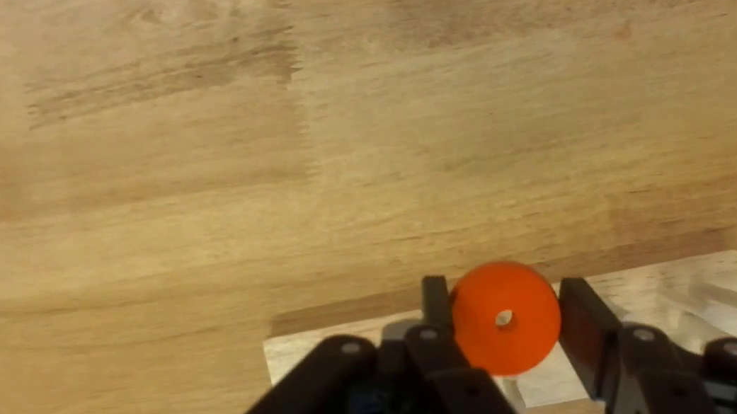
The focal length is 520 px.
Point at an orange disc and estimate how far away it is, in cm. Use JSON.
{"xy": [506, 312], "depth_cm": 16.5}
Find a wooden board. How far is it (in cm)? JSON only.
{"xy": [546, 385], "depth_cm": 23.5}
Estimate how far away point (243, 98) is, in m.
0.243
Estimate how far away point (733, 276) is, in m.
0.224
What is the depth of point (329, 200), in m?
0.245
